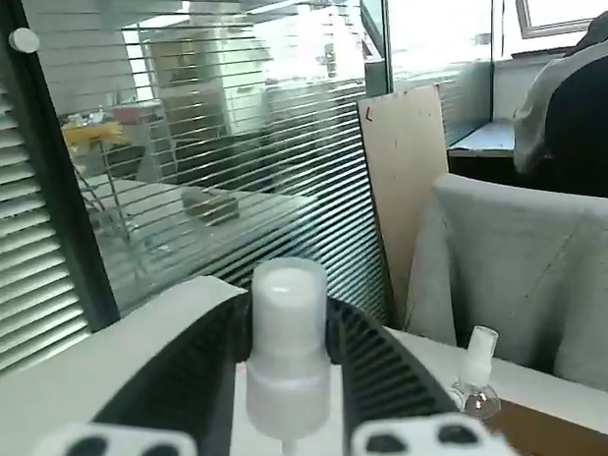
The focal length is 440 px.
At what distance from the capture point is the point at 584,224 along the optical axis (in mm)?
407

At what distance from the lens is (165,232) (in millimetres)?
786

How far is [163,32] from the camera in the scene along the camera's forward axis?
69.9cm

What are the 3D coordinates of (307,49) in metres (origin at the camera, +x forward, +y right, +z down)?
(0.946, 0.009, -0.379)

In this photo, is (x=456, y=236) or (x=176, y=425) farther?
(x=456, y=236)

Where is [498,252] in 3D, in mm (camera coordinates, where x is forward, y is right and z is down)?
(487, 215, 27)

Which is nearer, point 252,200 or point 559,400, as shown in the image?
point 559,400

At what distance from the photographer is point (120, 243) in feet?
2.361

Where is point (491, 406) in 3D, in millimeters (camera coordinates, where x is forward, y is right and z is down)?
(336, 143, 136)

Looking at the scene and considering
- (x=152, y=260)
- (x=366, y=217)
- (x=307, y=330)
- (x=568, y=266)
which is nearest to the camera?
(x=307, y=330)

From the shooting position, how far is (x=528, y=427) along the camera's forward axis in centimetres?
37.8

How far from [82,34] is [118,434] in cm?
67.0

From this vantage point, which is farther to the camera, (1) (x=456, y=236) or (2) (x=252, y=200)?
(2) (x=252, y=200)

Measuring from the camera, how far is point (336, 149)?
3.475ft

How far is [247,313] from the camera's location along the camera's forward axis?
118 mm

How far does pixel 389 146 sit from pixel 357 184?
12.5cm

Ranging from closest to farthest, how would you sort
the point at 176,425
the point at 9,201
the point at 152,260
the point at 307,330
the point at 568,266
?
1. the point at 176,425
2. the point at 307,330
3. the point at 568,266
4. the point at 9,201
5. the point at 152,260

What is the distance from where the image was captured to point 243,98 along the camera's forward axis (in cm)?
85.5

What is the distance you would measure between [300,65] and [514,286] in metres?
0.654

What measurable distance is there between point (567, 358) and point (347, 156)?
72.5 cm

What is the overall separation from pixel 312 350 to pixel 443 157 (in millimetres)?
1330

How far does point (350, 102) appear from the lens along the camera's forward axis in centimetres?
107.5

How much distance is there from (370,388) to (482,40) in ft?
5.817
